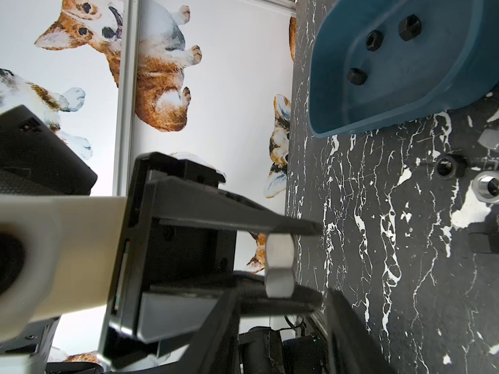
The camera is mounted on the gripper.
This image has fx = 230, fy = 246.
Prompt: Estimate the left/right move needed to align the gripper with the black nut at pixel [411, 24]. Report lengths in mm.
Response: 138 millimetres right.

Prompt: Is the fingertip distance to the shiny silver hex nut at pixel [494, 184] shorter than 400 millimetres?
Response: Yes.

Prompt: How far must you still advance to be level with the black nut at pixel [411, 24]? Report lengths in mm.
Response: 232 millimetres.

